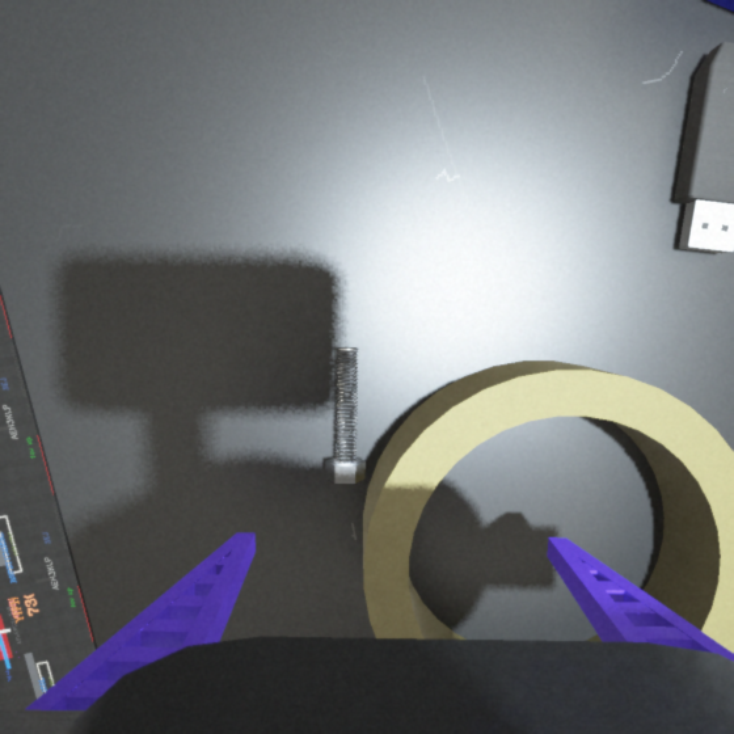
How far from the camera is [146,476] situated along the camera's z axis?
15.0 centimetres

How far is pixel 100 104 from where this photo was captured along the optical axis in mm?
139

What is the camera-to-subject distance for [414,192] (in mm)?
143

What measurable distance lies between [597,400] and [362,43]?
107mm

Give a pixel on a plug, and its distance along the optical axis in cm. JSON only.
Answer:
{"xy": [709, 157], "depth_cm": 13.6}

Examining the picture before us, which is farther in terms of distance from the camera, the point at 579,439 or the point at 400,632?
the point at 579,439

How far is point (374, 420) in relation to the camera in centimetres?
14.9

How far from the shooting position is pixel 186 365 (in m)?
0.147

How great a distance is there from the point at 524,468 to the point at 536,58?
0.110 m

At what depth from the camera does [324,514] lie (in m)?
0.152

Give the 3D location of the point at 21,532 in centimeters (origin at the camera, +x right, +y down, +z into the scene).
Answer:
(-50.5, 24.2, 78.5)

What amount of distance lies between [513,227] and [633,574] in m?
0.106

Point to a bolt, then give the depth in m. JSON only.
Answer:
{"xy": [346, 424], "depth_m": 0.142}

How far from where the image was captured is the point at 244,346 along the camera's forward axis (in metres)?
0.146

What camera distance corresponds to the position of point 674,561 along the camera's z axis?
0.148 m

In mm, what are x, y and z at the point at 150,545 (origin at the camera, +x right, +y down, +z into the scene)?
(-61, 51, 152)

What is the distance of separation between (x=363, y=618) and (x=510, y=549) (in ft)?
0.153
